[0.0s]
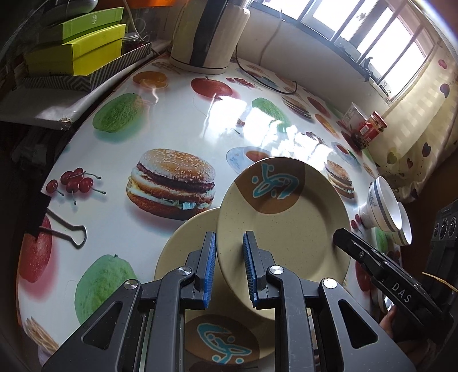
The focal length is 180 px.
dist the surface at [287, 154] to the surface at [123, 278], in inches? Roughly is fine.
Roughly 11 in
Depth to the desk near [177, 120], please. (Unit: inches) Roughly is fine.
Roughly 9 in
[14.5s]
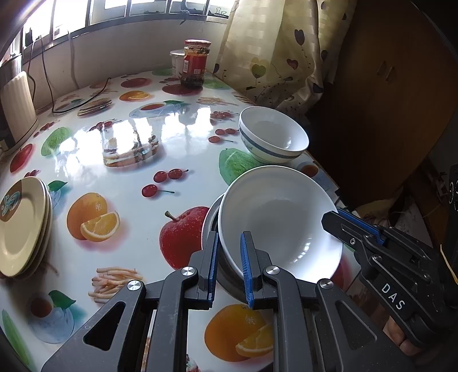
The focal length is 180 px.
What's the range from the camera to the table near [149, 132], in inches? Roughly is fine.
Roughly 11 in
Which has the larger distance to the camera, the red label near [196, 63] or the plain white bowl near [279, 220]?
The red label
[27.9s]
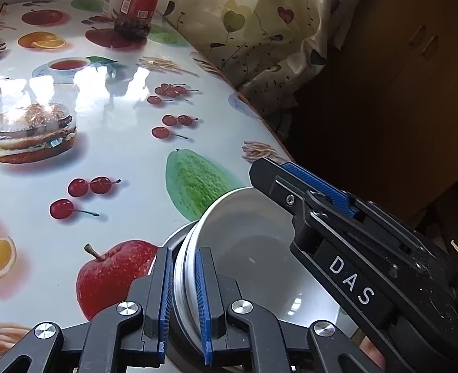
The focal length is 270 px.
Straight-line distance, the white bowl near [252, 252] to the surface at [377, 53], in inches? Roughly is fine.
Roughly 37 in
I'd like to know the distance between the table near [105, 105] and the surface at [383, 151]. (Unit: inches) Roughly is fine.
Roughly 36 in
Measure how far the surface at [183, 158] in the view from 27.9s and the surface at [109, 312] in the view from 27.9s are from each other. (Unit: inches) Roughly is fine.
Roughly 9 in
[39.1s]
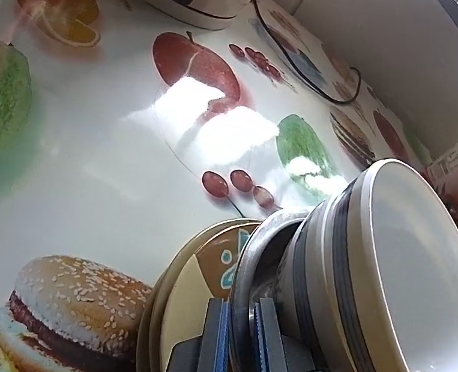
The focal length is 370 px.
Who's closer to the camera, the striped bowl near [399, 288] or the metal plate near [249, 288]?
The metal plate
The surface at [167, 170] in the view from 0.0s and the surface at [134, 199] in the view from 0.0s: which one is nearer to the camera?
The surface at [134, 199] in the view from 0.0s
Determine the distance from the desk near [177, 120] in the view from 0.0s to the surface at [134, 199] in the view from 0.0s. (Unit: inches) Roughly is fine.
Roughly 5 in
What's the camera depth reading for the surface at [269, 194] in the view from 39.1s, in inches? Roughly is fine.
Roughly 10 in
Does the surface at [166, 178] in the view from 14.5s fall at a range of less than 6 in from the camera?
No
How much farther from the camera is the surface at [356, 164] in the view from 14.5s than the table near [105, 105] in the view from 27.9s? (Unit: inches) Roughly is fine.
19 in
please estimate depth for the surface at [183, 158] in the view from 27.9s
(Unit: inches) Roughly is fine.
Roughly 11 in
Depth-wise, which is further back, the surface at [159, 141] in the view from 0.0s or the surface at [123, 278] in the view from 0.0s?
The surface at [159, 141] in the view from 0.0s
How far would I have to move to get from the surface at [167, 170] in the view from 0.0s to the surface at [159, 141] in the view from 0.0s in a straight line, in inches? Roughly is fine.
Roughly 2 in
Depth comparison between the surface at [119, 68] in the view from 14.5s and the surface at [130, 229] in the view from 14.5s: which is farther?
The surface at [119, 68] in the view from 14.5s
